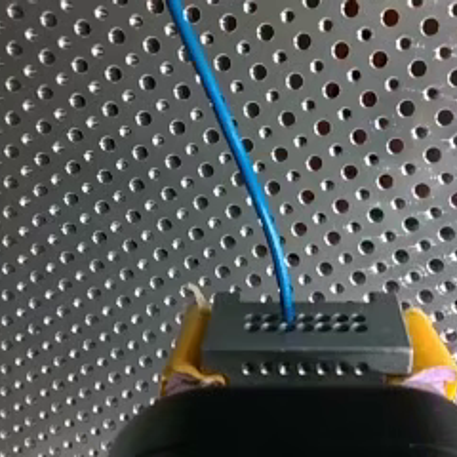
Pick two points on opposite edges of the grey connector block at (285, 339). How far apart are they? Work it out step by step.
Physical span ≈ 4.0 cm
Endpoints: (204, 339), (408, 339)
Apparent span = 408 − 204 = 204 px
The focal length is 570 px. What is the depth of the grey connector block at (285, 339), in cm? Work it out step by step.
Distance from the camera = focal length × physical span / apparent span = 570 × 4.0 / 204 = 11.2 cm
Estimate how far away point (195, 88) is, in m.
0.314
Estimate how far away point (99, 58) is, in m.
0.318
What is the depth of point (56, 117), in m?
0.335
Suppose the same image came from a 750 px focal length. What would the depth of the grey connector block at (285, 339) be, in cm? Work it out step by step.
Distance from the camera = focal length × physical span / apparent span = 750 × 4.0 / 204 = 14.7 cm
